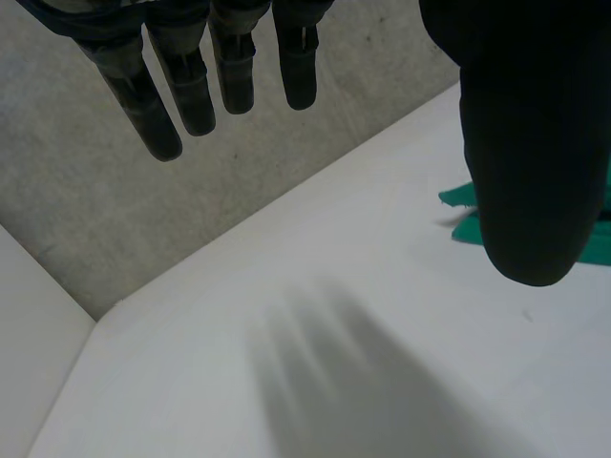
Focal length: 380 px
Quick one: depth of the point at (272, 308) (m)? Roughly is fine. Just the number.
0.36

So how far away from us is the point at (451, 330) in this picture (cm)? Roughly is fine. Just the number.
23

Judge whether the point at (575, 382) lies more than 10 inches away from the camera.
Nope

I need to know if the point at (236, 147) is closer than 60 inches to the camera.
Yep

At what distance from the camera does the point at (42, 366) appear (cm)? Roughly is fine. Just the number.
45

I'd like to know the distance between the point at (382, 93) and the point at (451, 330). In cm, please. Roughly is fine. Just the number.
56

